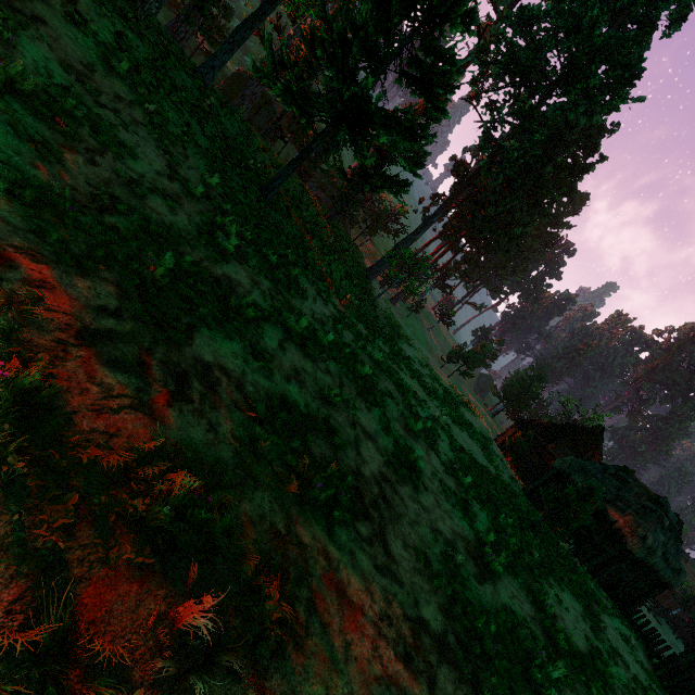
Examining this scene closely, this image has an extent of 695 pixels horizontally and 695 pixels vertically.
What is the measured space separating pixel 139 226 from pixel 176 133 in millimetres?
7367

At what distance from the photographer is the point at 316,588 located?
3.76 meters

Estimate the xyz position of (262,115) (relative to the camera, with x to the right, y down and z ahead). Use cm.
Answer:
(-840, -2285, 3425)

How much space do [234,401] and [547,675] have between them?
7626 millimetres

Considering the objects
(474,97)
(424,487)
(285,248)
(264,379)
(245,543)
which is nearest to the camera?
(245,543)

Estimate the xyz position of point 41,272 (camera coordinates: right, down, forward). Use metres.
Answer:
(-3.33, -0.82, 3.79)

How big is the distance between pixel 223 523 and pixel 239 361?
339cm

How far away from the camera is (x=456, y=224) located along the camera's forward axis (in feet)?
145

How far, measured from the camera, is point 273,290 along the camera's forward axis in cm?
1099

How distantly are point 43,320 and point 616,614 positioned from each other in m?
24.4

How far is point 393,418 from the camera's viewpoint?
1129cm

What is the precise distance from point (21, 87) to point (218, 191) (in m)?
6.66

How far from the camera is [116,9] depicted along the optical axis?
1145cm

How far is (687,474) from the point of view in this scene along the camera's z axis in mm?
79875

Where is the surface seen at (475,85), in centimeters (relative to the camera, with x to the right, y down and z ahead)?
(1115, -2292, 3038)

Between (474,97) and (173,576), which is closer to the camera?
(173,576)

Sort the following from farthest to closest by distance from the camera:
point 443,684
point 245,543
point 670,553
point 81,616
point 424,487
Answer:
1. point 670,553
2. point 424,487
3. point 443,684
4. point 245,543
5. point 81,616

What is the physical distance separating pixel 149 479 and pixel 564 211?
77.2 metres

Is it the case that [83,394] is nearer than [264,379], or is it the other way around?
[83,394]

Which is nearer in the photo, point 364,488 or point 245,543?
point 245,543

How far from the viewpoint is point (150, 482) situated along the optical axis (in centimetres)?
288

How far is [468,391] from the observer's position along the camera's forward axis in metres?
48.0

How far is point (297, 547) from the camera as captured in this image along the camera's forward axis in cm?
396
